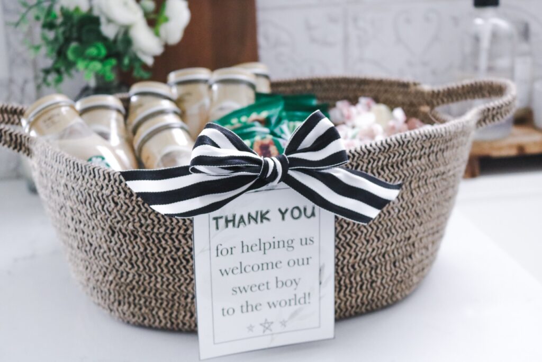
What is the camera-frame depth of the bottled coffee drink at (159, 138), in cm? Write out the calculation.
Opposite edges: (162, 99), (162, 168)
True span across the line of sight ≈ 7.1 cm
Span in pixels = 168 − 99 = 69 px
Focal length ≈ 610 px
Distance from the camera = focal length × true span ÷ span in pixels = 610 × 7.1 ÷ 69 = 62.8 cm
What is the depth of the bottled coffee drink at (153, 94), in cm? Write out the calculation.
Opposite edges: (128, 106), (176, 106)
True span across the line of sight ≈ 5.9 cm
Span in pixels = 176 − 128 = 48 px
Distance from the camera = focal length × true span ÷ span in pixels = 610 × 5.9 ÷ 48 = 75.0 cm
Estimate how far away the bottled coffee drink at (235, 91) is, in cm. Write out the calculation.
Opposite edges: (216, 69), (216, 120)
True span across the line of sight ≈ 6.2 cm
Span in pixels = 120 − 69 = 51 px
Distance from the camera = focal length × true span ÷ span in pixels = 610 × 6.2 ÷ 51 = 74.2 cm
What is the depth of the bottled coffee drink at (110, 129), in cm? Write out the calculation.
Opposite edges: (78, 100), (137, 167)
True span across the line of sight ≈ 10.1 cm
Span in pixels = √((137 − 78)² + (167 − 100)²) = 89 px
Distance from the camera = focal length × true span ÷ span in pixels = 610 × 10.1 ÷ 89 = 69.2 cm
